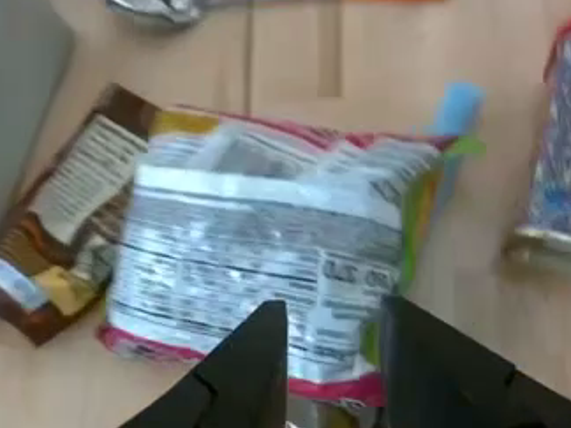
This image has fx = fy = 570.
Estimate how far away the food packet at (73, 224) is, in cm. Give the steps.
Actual span ≈ 11.8 cm
Opposite edges: (12, 322), (151, 104)
Span in pixels = √((151 − 12)² + (322 − 104)²) = 259 px
Depth = focal length × actual span / span in pixels = 570 × 11.8 / 259 = 26.0 cm
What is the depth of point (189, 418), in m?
0.063
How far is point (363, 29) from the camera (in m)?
0.263
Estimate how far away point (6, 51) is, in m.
0.256
